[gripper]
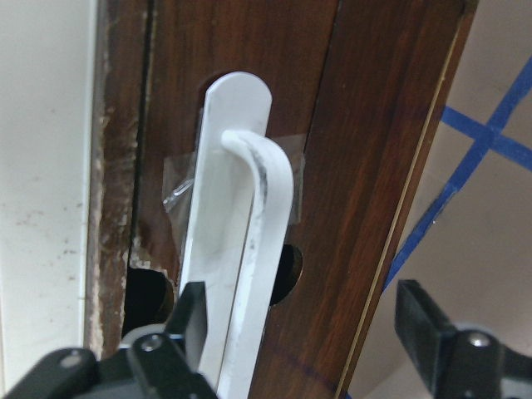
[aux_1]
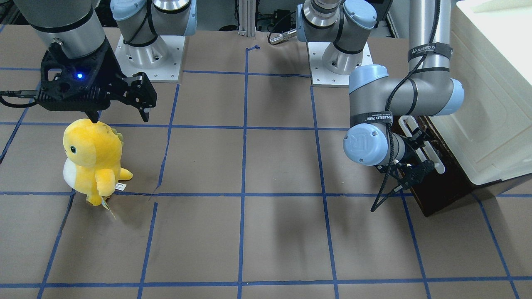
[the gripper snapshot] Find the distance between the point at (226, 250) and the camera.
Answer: 16.5 centimeters
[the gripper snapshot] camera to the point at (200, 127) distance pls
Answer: 14.1 centimeters
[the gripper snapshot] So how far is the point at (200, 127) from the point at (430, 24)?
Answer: 14.4 centimeters
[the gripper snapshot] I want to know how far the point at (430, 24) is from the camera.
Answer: 20.5 centimeters
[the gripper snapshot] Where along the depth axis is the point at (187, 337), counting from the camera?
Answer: 11.6 centimeters
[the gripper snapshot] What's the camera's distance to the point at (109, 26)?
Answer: 11.2 centimeters
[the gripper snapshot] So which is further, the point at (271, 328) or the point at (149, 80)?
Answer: the point at (271, 328)
